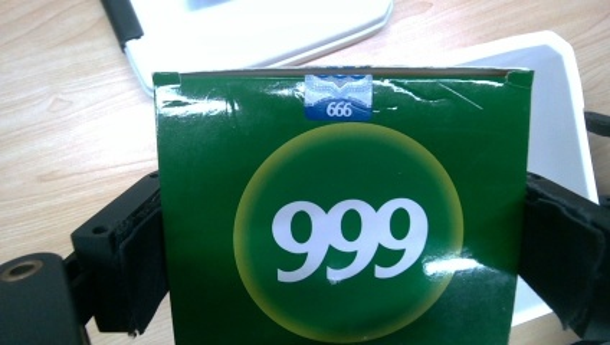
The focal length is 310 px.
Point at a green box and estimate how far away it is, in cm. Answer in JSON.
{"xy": [341, 171], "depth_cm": 7.0}
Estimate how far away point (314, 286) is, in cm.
7.4
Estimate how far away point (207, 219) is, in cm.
7.1
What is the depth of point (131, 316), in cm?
6.6
